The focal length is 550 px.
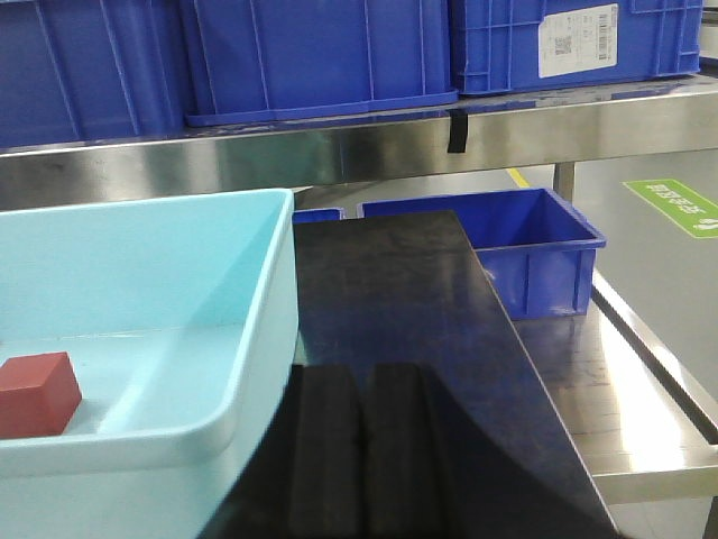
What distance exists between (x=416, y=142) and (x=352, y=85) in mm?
204

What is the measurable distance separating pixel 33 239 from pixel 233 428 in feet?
0.919

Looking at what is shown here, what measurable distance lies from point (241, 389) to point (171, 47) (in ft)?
1.901

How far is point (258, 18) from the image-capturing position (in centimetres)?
68.9

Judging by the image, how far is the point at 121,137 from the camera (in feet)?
2.028

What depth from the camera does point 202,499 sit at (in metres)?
0.191

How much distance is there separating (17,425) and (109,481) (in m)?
0.148

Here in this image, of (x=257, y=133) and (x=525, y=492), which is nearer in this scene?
(x=525, y=492)

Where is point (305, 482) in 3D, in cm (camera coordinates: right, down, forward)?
(-0.7, 3.3, 7.8)

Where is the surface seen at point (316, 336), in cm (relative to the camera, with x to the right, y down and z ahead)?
(-3.0, 6.3, 40.3)

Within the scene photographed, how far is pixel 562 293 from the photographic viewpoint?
39.53 inches

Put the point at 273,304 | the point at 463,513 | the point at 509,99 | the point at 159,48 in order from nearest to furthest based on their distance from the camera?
the point at 463,513 → the point at 273,304 → the point at 159,48 → the point at 509,99

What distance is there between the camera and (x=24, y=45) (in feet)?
1.907

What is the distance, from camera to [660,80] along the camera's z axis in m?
0.724

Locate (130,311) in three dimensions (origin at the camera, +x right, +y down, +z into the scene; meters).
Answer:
(-0.170, 0.046, 0.414)

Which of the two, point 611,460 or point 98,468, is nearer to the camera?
point 98,468

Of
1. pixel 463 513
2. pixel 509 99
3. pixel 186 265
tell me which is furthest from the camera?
pixel 509 99

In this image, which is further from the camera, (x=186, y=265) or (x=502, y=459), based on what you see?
(x=186, y=265)

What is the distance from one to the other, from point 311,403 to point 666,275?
2141 mm

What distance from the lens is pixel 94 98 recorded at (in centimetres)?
60.5

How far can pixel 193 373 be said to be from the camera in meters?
0.366

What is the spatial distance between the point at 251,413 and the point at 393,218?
0.403 meters

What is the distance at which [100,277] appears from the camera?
402mm
